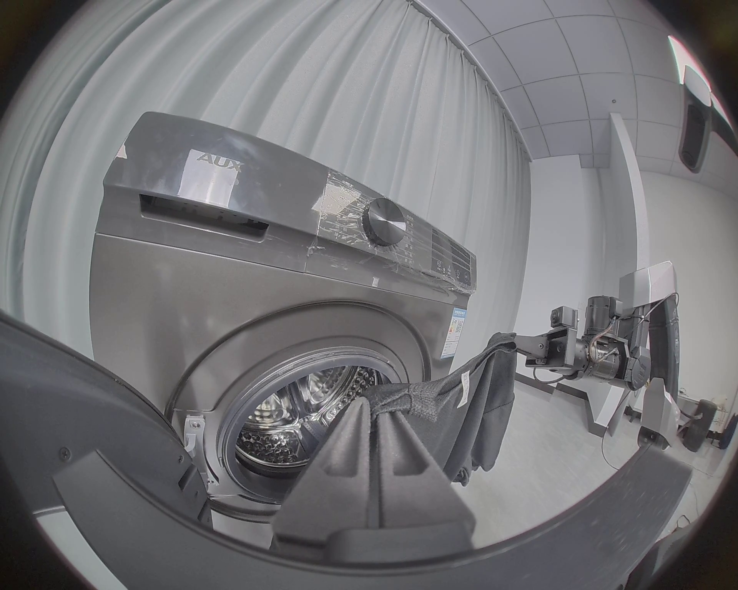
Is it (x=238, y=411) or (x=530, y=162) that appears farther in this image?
(x=530, y=162)

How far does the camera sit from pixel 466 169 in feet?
3.48

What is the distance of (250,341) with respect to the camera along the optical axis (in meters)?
0.19

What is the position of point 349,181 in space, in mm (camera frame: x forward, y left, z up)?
(217, 23, 133)

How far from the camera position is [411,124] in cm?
79.8

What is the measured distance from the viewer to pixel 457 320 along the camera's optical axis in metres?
0.41

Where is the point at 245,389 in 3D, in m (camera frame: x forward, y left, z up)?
(0.188, 0.138, -0.106)

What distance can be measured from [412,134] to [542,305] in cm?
226.6

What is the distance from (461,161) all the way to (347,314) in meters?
1.29

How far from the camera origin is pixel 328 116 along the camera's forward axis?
63.8 centimetres

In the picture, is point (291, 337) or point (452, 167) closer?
point (291, 337)

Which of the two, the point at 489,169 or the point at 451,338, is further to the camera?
the point at 489,169

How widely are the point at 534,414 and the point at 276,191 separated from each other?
209.1cm

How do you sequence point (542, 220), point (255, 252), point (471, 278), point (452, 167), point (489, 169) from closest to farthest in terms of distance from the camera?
point (255, 252), point (471, 278), point (452, 167), point (489, 169), point (542, 220)

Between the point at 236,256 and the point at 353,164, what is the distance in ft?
2.31

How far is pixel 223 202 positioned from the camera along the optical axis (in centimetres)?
13.7

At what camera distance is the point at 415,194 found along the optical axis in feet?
2.85

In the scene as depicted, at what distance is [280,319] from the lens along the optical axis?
0.666ft

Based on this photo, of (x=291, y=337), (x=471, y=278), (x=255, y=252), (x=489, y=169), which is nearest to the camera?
(x=255, y=252)

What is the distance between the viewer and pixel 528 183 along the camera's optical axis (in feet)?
6.35

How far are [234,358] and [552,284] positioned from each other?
2760 millimetres

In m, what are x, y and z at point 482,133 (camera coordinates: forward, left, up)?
(1.152, -0.886, 1.261)

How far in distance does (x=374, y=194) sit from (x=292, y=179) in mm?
105
